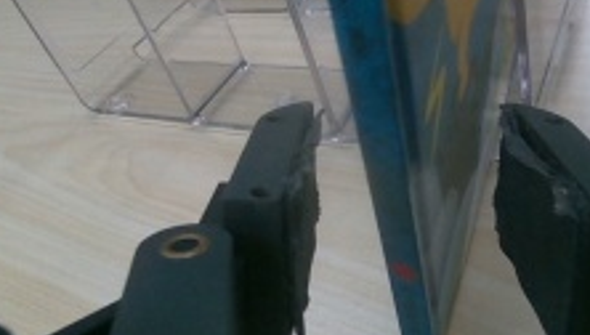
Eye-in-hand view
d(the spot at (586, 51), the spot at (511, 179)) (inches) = 7
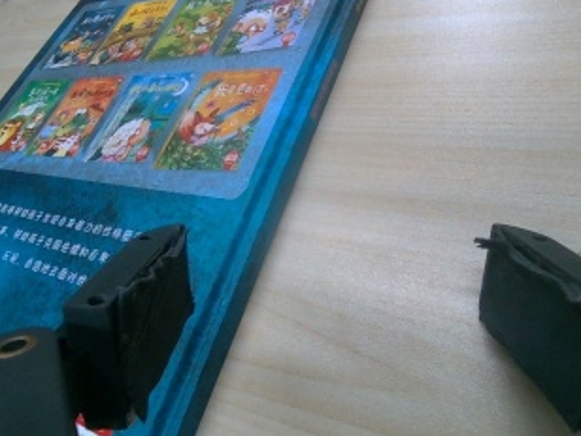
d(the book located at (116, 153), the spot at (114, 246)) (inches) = 2
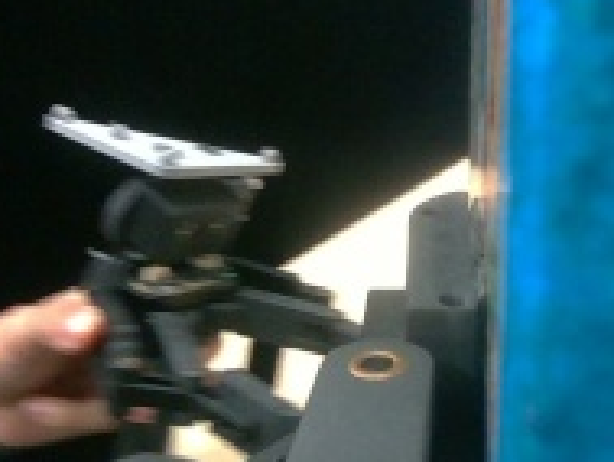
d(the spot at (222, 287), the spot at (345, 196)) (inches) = 43
